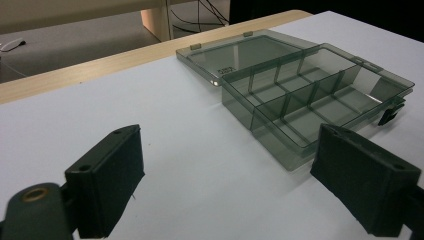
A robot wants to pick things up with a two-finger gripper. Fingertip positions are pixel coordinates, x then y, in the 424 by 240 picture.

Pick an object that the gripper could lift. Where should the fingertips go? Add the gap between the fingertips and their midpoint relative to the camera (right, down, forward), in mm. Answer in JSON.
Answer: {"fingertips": [[179, 70], [199, 61]], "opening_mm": 43, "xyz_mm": [-35, -88, 350]}

